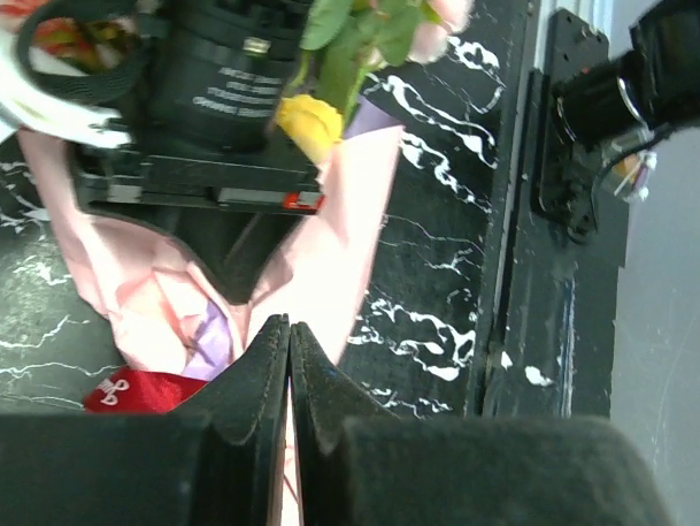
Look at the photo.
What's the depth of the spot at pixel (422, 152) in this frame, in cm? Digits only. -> 37.4
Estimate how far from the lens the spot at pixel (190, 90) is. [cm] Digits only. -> 17.1
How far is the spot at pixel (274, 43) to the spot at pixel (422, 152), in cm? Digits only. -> 21.7
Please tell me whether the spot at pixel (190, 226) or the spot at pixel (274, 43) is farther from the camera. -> spot at pixel (190, 226)
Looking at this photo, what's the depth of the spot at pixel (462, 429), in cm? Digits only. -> 3.4
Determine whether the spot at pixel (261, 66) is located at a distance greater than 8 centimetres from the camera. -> yep
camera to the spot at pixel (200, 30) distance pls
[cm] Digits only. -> 16.2
